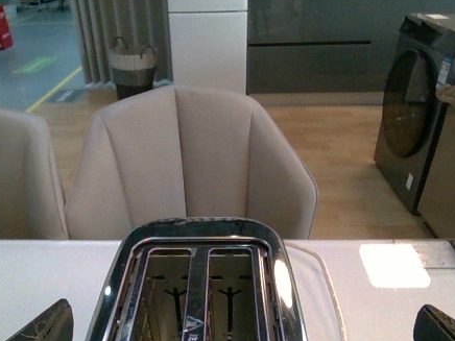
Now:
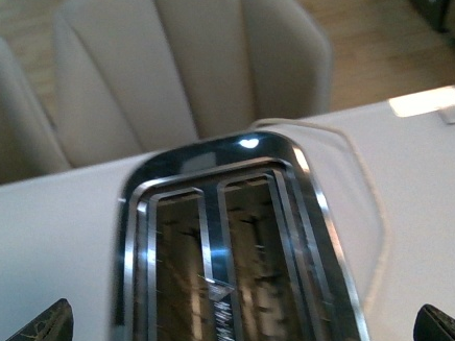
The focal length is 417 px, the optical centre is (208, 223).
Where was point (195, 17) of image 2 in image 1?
[209, 144]
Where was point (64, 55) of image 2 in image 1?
[92, 146]
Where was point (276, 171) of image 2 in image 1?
[257, 248]
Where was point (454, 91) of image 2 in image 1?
[414, 245]
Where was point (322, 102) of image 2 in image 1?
[303, 235]
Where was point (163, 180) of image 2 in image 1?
[160, 238]
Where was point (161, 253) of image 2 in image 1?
[145, 295]
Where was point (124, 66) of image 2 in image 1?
[140, 167]
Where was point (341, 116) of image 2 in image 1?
[318, 244]
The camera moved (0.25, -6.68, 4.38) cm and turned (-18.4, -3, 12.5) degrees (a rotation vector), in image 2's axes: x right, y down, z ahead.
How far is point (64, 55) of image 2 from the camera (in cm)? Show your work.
In image 1: (92, 146)
Lens distortion: small
Corrected for the turn = (92, 146) rotated by (18.4, 3, -12.5) degrees = (73, 26)
Disparity in y = 26 - 55 = -29 px
Pixels from centre = 26 - 223 = -197 px
Depth = (focal length · move down - pixels from centre · move ahead) / disparity = (417 · (-6.68) - (-197) · 4.38) / (-29) = (-2785.56 - (-862.86)) / (-29) = -1922.7 / (-29) = 66.3 cm
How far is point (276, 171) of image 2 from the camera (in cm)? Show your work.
In image 1: (257, 248)
Lens distortion: small
Corrected for the turn = (257, 248) rotated by (18.4, 3, -12.5) degrees = (271, 98)
Disparity in y = 98 - 171 = -73 px
Pixels from centre = 98 - 223 = -125 px
Depth = (focal length · move down - pixels from centre · move ahead) / disparity = (417 · (-6.68) - (-125) · 4.38) / (-73) = (-2785.56 - (-547.5)) / (-73) = -2238.06 / (-73) = 30.7 cm
